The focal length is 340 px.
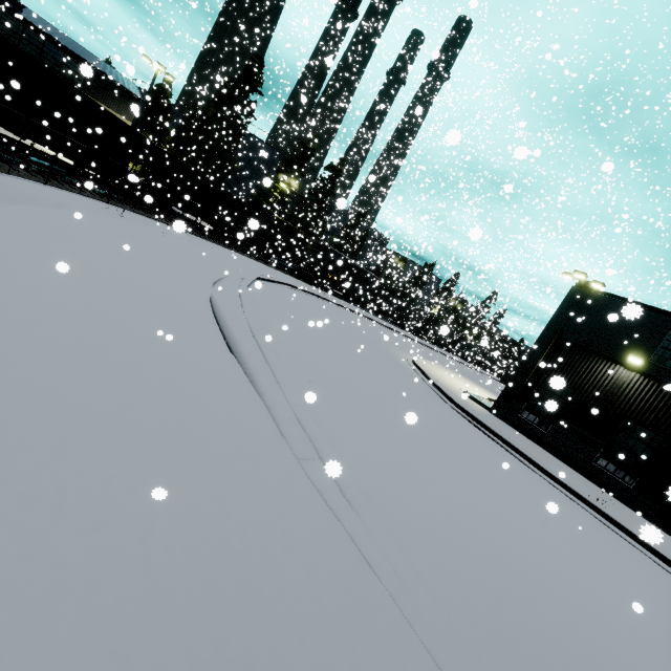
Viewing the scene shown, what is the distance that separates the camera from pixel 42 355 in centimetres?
374

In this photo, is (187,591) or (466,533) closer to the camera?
(187,591)

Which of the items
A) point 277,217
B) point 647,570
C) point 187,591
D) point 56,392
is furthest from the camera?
point 277,217

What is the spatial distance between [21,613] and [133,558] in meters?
0.60

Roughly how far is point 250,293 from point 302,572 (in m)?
13.5

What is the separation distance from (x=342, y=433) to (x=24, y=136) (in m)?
22.8

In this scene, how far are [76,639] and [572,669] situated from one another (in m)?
5.22

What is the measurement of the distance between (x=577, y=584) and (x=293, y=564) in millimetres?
6014

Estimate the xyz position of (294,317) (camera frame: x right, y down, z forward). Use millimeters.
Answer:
(-1946, -862, 15766)

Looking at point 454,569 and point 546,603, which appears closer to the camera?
point 454,569

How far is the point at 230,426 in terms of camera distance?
4352 millimetres

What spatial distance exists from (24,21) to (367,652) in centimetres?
4099

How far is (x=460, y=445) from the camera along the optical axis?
33.8 feet

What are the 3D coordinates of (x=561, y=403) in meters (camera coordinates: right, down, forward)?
(10.96, 3.28, 16.28)

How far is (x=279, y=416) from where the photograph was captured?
17.1ft

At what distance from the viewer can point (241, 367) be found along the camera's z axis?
6324mm

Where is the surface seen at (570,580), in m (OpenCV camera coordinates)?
(4.17, 4.34, 5.95)

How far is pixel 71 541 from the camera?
87.1 inches

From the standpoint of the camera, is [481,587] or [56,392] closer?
[56,392]

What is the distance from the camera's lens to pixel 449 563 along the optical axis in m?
4.56

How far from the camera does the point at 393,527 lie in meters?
4.66

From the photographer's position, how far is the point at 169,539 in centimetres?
257

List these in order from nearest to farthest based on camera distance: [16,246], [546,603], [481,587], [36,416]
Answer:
[36,416] → [481,587] → [546,603] → [16,246]
